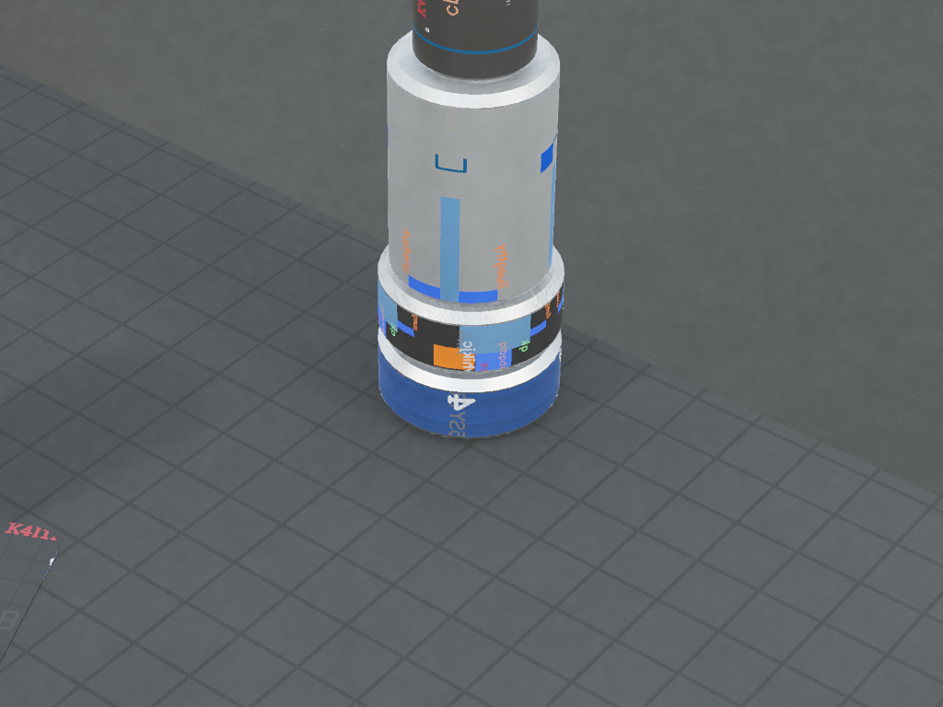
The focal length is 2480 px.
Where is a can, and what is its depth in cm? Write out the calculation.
Location: (471, 179)
Edge pixels: (387, 167), (555, 171)
Size in pixels = sqrt((555 - 387)**2 + (171 - 167)**2) = 168 px
True size ~ 7.3 cm
Distance = focal length * true size / size in pixels = 2480 * 7.3 / 168 = 107.8 cm
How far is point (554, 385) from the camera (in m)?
1.15
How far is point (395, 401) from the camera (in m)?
1.14
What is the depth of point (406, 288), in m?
1.11
